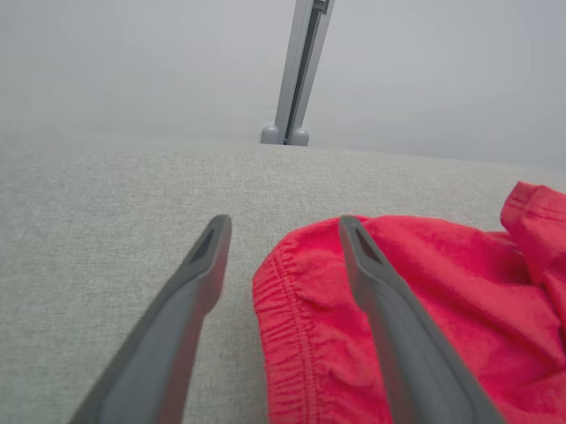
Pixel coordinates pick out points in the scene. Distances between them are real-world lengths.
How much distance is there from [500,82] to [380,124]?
28.4cm

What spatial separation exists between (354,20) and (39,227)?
1.821 feet

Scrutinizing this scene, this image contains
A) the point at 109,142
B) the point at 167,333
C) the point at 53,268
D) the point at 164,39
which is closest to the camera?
the point at 167,333

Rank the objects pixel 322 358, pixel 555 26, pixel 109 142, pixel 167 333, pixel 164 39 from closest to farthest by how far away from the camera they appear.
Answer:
pixel 167 333, pixel 322 358, pixel 109 142, pixel 164 39, pixel 555 26

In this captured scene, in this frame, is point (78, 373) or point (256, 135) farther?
point (256, 135)

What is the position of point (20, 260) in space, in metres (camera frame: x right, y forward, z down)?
(-0.159, 0.177, 0.030)

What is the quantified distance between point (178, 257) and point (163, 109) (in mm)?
478

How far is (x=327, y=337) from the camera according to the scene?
0.373 ft

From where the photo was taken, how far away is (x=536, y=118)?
0.69 meters

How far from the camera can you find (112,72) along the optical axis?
51.6 cm

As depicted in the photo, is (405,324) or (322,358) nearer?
(405,324)

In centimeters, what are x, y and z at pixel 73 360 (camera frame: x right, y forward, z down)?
(-10.1, 14.2, 7.2)

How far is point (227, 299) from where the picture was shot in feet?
0.58

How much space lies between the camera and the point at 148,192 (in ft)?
0.79

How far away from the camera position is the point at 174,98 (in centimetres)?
56.3

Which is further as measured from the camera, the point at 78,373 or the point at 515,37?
the point at 515,37

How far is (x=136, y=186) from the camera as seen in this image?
24.4 cm

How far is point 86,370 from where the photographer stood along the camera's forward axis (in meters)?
0.14

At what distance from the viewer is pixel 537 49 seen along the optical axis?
0.57 meters

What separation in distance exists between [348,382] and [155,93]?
1.946ft

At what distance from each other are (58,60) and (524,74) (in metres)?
0.94

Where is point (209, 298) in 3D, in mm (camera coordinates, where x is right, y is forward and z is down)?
(-20, 81, 24)

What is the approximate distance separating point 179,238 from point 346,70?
1.675 feet
